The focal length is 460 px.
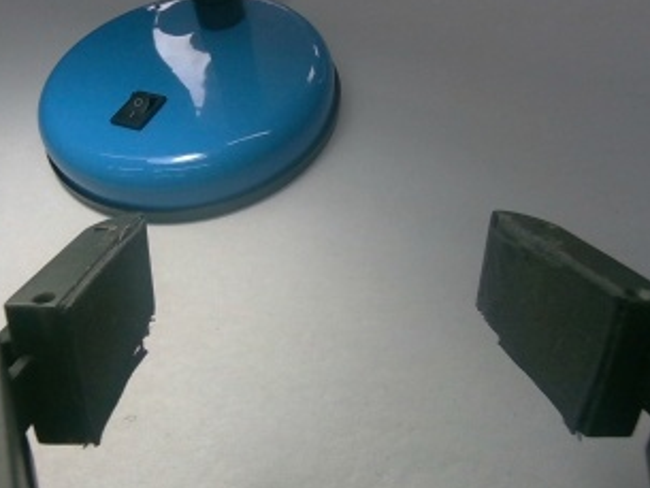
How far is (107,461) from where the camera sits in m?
0.132

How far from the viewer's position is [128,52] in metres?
0.211

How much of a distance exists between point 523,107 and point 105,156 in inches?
7.24

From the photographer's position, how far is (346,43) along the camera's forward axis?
253 millimetres

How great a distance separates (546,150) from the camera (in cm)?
20.4

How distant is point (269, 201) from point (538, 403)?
0.118 meters

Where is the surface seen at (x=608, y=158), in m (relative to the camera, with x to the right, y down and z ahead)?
(0.116, -0.035, 0.201)

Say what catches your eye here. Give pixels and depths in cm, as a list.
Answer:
- blue desk lamp (186, 101): 19.0 cm

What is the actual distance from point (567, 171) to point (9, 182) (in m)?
0.243

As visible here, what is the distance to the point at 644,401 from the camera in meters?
0.075

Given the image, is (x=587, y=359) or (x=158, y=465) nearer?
(x=587, y=359)

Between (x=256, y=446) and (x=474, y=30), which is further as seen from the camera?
(x=474, y=30)

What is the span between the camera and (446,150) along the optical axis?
0.673 ft

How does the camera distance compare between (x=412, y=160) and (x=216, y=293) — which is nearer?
(x=216, y=293)

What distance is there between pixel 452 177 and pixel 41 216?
0.174 meters

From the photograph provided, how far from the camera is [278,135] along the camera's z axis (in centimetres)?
18.4

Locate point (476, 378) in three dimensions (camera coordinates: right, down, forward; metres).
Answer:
(0.046, 0.042, 0.148)

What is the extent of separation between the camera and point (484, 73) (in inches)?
9.22
